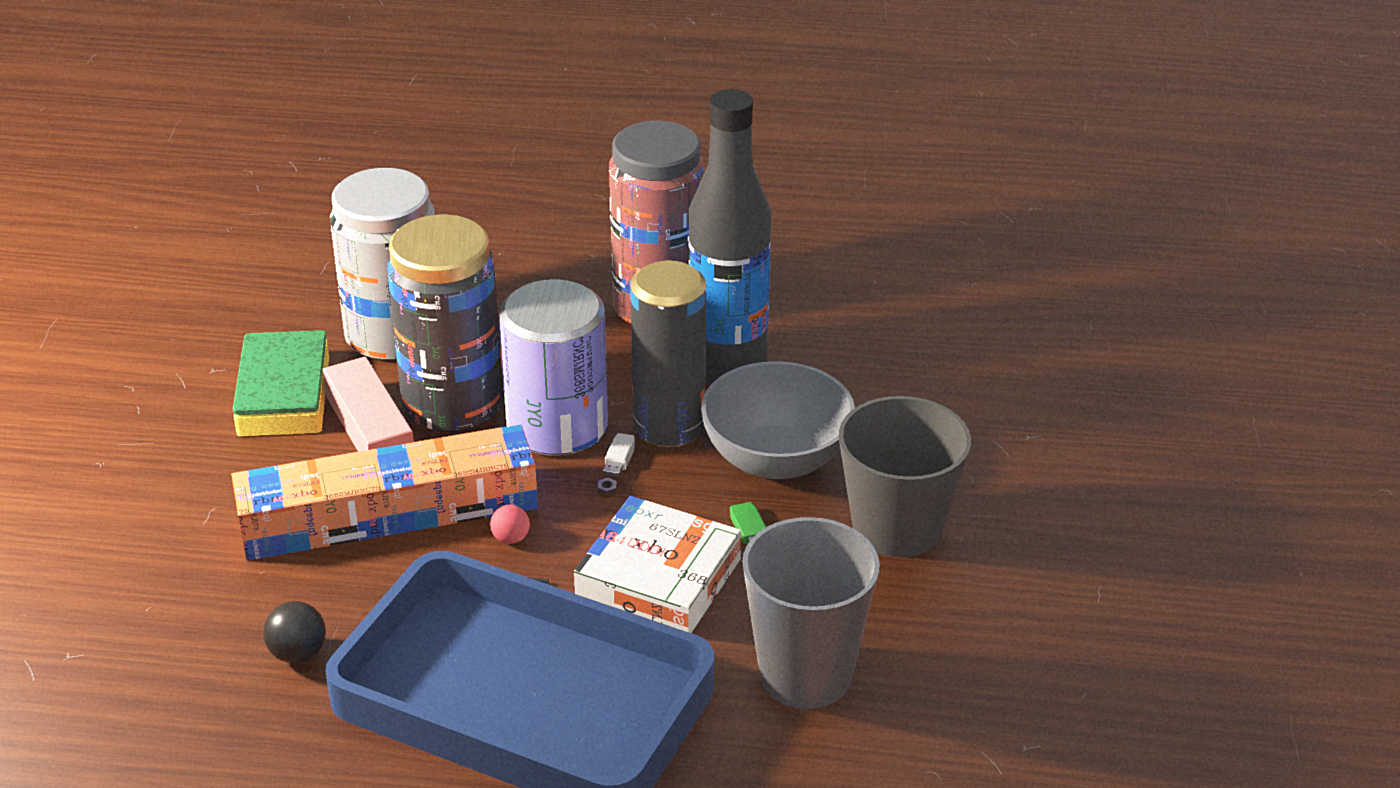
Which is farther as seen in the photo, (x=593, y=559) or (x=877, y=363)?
(x=877, y=363)

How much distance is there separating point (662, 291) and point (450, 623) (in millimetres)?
272

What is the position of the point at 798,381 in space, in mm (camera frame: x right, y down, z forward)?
(72, -9, 1567)

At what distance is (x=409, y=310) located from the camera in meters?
1.503

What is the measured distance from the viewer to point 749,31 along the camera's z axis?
6.740ft

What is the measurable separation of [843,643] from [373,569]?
0.342 metres

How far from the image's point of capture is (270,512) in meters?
1.440

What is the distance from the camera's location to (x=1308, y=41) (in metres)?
2.042

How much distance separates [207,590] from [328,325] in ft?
1.000

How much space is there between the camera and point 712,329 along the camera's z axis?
1584 mm

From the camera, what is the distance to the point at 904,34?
205.0 cm

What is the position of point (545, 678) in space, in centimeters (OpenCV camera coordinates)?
(-9.9, 18.2, 136.9)

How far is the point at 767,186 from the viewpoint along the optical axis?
1.836 metres

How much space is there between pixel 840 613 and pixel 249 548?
42.5cm

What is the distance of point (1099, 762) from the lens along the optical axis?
1.317 m

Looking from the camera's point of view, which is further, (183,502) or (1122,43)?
(1122,43)

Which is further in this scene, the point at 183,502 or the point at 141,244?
the point at 141,244
